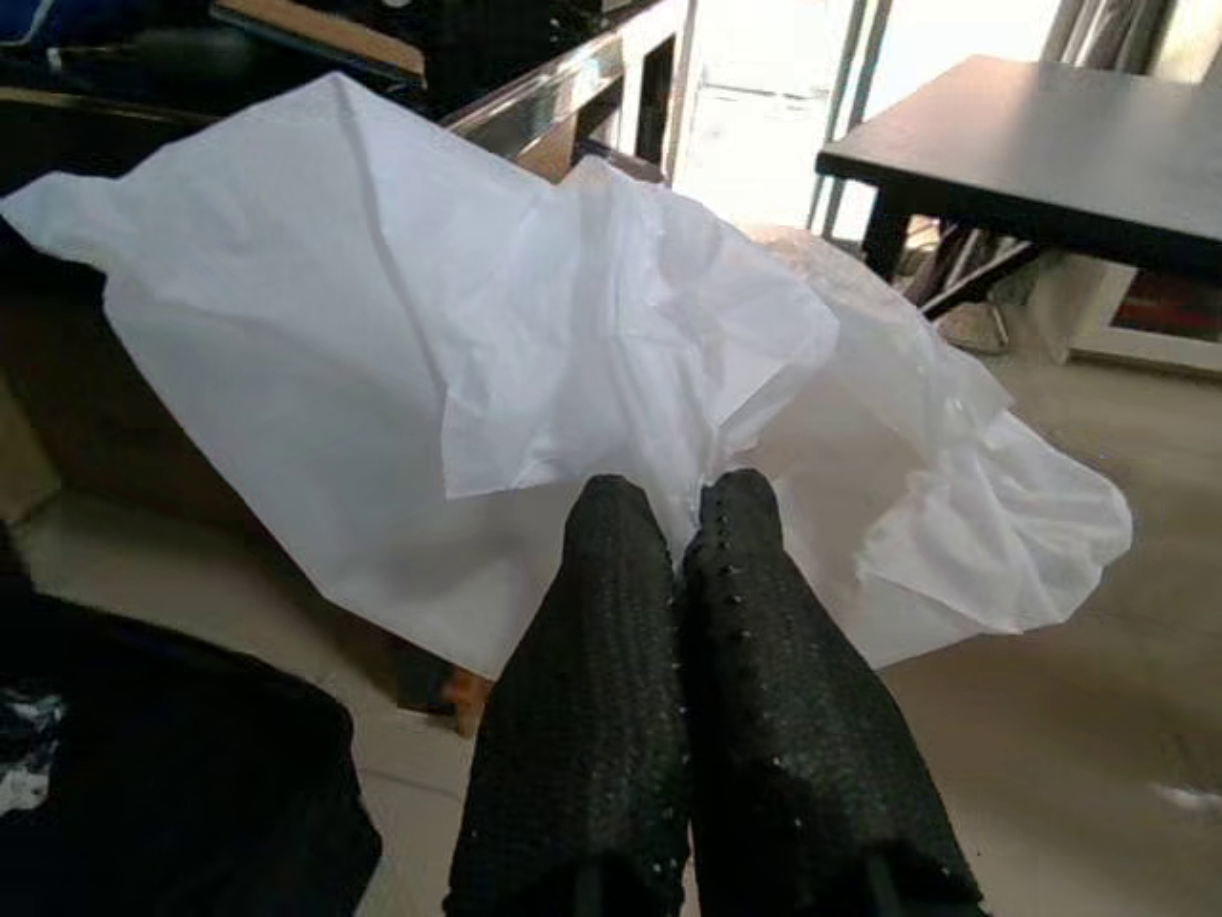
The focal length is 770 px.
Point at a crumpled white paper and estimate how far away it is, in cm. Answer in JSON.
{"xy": [478, 344], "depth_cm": 10.5}
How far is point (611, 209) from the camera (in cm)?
11.6
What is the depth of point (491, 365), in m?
0.10
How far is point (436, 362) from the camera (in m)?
0.10
